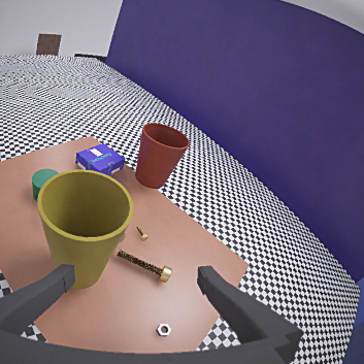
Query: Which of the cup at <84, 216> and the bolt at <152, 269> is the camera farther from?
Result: The bolt
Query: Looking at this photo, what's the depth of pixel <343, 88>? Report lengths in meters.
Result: 0.420 m
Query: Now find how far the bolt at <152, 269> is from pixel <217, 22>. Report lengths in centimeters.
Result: 76.8 cm
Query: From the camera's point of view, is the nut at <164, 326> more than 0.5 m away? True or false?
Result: False
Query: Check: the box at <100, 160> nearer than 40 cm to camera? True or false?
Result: True
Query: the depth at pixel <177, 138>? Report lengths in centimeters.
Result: 37.6 cm
